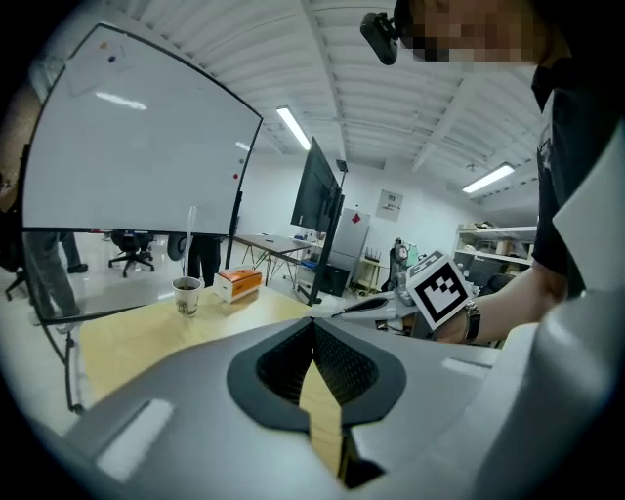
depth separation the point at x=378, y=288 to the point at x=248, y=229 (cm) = 102
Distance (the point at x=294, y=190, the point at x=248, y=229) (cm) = 161
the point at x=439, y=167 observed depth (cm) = 215
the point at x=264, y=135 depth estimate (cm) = 268
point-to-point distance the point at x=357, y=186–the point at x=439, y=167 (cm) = 175
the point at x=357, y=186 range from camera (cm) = 293
